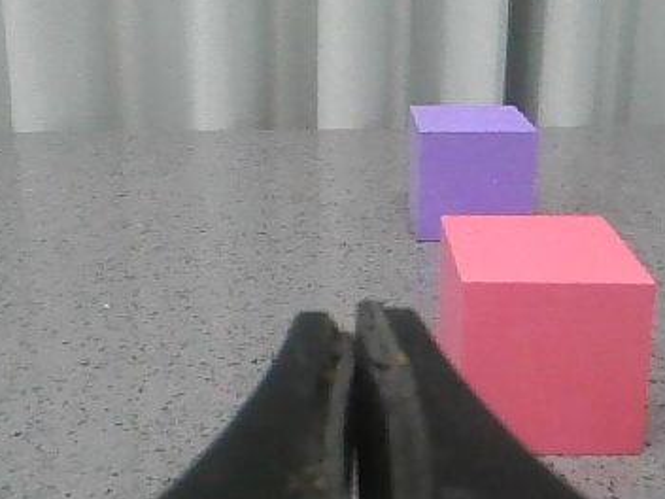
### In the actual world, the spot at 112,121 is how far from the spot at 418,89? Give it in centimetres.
roughly 24.6 centimetres

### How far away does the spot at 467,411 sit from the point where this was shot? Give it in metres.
Close to 0.093 metres.

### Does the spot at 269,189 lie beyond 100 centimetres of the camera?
No

